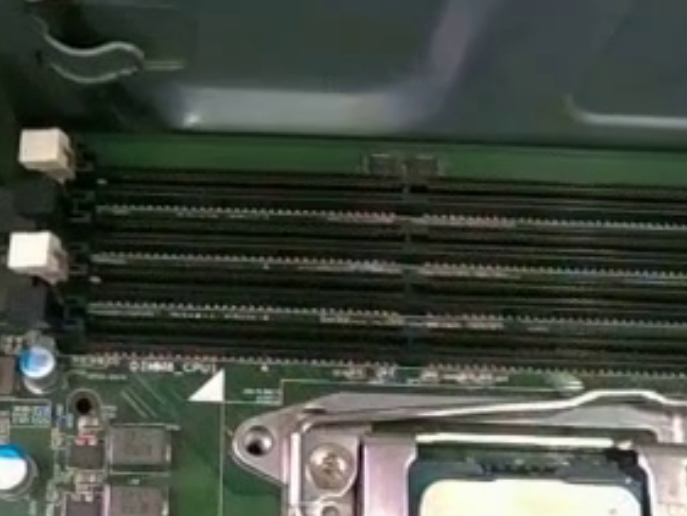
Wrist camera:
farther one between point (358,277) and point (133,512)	Point (358,277).
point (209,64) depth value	7.2in.
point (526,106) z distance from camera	7.8in.
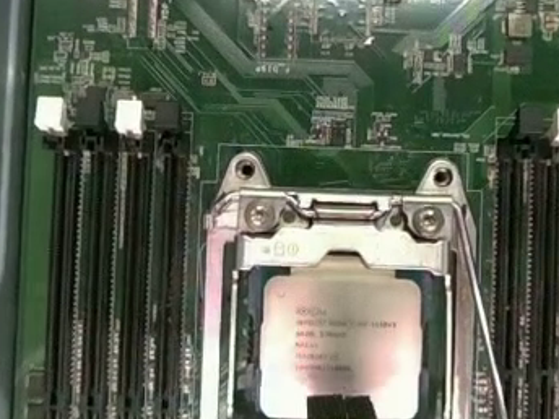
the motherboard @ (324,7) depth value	7.1in.
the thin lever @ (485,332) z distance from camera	7.1in.
